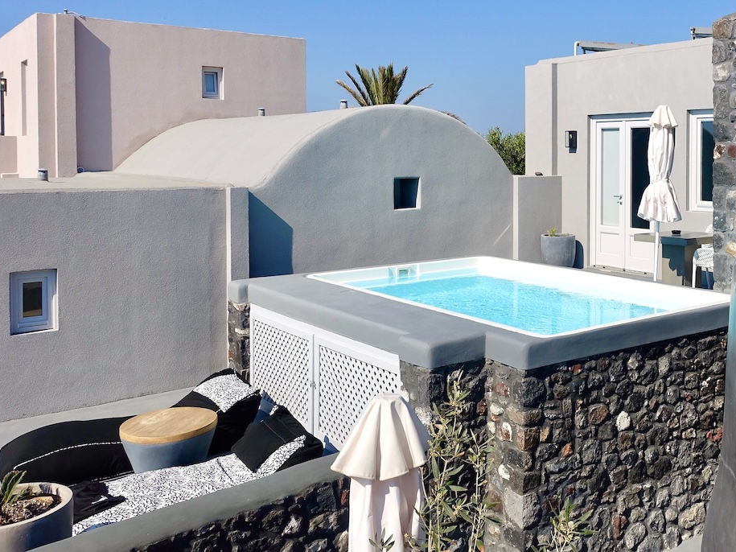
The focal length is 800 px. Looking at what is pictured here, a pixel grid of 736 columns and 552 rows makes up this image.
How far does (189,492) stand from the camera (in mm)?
6656

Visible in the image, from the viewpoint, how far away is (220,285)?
10581 mm

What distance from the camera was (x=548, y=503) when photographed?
636 cm

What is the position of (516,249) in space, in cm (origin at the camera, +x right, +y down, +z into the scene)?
(275, -49, 1497)

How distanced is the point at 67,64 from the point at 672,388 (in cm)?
1241

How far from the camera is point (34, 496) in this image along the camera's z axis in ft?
18.2

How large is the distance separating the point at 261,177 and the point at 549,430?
6201 millimetres

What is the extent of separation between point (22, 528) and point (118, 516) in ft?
3.87

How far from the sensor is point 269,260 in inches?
443

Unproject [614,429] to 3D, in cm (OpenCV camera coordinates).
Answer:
(208, 129, 677)

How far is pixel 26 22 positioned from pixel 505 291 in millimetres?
10712

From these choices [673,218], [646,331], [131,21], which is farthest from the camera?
[131,21]

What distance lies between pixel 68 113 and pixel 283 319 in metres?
8.55

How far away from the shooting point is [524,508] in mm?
6226

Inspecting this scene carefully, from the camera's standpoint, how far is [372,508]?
5.17m

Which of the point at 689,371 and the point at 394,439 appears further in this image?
the point at 689,371

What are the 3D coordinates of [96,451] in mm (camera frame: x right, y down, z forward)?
(-2535, 1636, 7513)

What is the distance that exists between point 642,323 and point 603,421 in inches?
35.4

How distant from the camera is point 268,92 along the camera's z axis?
58.4 feet

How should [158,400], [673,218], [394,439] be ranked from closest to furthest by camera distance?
[394,439], [158,400], [673,218]

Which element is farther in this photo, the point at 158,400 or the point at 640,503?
the point at 158,400

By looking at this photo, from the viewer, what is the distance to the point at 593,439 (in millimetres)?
6630

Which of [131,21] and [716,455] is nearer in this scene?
[716,455]
